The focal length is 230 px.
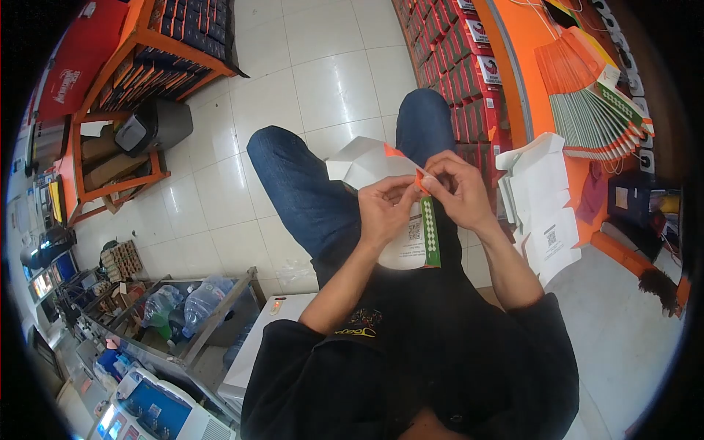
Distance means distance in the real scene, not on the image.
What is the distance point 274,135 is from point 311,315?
0.402m

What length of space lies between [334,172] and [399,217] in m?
0.146

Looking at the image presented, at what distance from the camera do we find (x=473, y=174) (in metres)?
0.263

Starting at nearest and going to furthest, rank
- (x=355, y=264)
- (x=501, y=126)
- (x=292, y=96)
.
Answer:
(x=355, y=264) → (x=501, y=126) → (x=292, y=96)

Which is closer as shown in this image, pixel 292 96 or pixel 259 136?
pixel 259 136

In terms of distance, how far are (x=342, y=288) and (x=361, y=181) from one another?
0.639ft

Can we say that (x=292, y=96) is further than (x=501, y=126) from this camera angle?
Yes

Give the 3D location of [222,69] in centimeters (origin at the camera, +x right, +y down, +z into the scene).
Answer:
(-69.8, -84.2, 84.3)

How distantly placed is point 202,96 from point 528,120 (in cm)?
153.3

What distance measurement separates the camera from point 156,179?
1062 millimetres

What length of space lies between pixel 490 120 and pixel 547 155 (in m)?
0.182

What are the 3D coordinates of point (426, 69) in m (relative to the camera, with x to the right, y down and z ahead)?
(0.294, -0.623, 0.703)

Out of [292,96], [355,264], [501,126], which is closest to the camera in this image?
[355,264]

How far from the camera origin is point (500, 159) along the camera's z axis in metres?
0.321

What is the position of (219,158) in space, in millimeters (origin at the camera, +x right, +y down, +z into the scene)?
(-797, -407, 1140)

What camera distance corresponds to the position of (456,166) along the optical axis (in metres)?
0.281

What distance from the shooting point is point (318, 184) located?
469 mm

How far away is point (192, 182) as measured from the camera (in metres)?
1.197

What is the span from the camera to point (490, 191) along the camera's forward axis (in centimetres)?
50.0

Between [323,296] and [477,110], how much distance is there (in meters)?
0.568

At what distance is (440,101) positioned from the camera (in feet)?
1.479

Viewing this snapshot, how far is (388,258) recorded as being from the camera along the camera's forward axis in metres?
0.384
